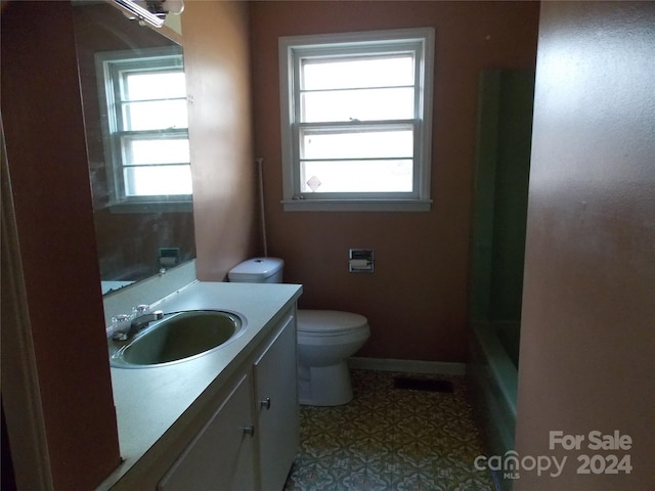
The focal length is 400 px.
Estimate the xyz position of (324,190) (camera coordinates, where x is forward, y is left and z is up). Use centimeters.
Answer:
(269, 2, 37)

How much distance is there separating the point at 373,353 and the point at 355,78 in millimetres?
1828

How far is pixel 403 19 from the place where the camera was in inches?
94.7

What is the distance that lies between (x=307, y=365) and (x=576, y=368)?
163 cm

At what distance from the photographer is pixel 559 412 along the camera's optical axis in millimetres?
1005

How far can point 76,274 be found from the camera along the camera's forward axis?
0.59 meters

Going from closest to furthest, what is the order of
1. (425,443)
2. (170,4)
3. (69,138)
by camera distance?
(69,138), (170,4), (425,443)

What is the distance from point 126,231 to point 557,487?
59.1 inches

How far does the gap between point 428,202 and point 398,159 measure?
336 mm

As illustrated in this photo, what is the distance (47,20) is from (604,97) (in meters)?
0.95

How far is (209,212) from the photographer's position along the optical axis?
2.01 m

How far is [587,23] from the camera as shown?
865 mm

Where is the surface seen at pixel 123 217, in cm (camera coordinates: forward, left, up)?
(140, 71, 10)

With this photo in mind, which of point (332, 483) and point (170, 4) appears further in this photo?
point (332, 483)

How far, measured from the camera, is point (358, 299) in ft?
8.93

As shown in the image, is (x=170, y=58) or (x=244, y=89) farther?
(x=244, y=89)

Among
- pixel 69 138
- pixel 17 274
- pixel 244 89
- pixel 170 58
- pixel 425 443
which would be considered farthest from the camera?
pixel 244 89

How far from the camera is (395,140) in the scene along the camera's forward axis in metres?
2.58

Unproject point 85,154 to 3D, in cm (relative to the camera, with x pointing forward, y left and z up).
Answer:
(60, 36, 13)

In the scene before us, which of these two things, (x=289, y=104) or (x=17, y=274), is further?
(x=289, y=104)

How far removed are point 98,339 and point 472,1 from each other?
2.60m

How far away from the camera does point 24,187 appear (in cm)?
52

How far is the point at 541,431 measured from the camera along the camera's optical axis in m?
1.12
